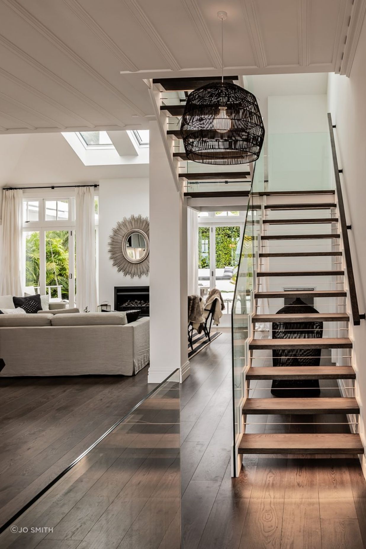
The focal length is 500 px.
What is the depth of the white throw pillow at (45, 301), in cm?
1094.9
